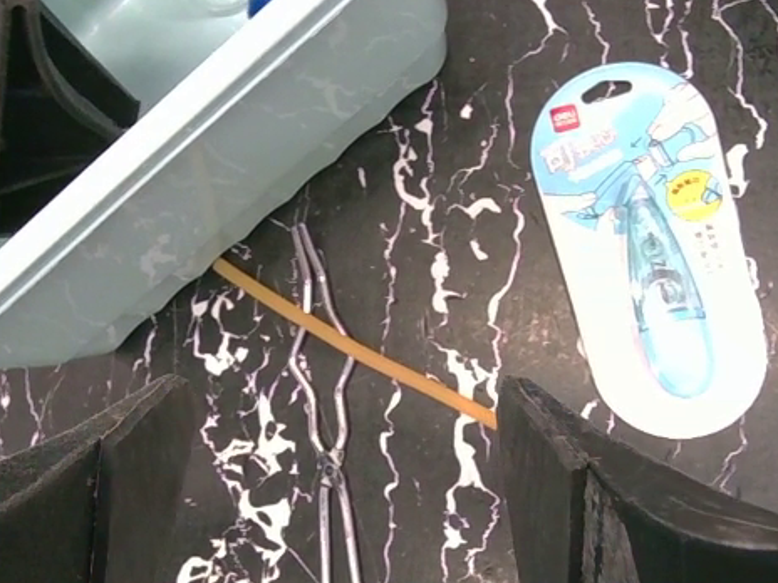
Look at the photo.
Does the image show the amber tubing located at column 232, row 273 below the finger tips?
No
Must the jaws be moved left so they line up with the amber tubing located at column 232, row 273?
Yes
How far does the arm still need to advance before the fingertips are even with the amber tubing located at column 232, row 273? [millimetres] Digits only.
166
